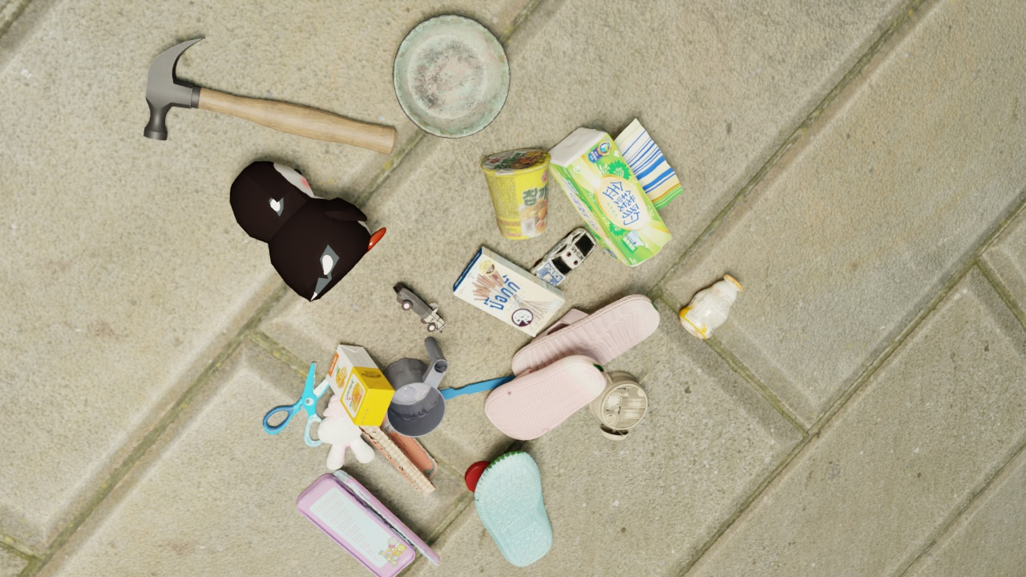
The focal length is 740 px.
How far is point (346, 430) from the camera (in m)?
1.07
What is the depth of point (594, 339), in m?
1.10
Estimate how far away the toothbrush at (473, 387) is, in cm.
114.5
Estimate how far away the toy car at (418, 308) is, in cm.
106.4
